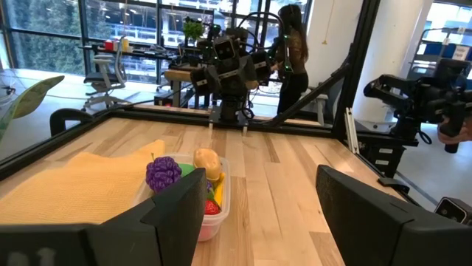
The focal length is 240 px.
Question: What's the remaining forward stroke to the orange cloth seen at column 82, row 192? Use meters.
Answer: 0.193 meters

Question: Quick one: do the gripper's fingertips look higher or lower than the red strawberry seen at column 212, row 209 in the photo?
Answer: higher

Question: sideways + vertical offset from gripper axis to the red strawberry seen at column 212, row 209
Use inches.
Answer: left 1.7 inches, down 5.3 inches

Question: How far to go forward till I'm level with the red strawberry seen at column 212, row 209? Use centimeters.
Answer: 15.4 centimeters

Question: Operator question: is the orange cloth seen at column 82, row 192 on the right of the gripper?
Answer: nope

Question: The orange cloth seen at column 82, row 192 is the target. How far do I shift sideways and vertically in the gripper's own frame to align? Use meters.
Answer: left 0.233 meters, down 0.136 meters

